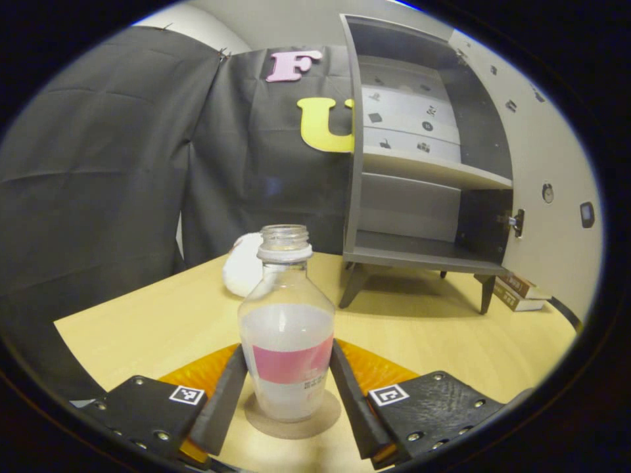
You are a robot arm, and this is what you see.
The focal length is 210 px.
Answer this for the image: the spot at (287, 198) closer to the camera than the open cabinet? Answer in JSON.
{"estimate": false}
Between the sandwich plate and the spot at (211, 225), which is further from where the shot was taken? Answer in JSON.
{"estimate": null}
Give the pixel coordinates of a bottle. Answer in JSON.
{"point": [286, 341]}
